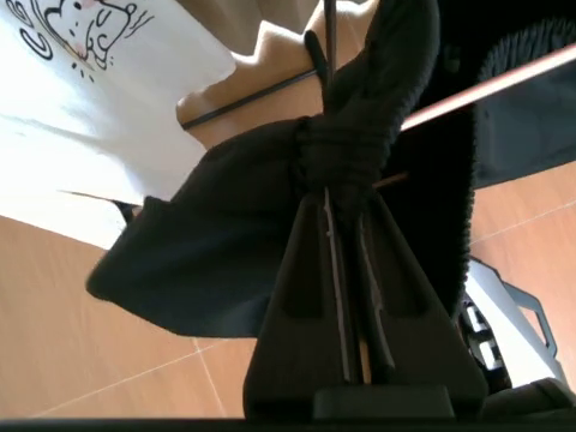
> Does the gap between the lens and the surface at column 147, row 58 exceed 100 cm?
Nope
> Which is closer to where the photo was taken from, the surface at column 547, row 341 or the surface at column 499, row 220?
The surface at column 547, row 341
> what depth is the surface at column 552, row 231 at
Roughly 110.5 cm
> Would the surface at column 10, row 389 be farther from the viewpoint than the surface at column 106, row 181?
Yep
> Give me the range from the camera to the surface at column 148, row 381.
Roughly 125.7 cm
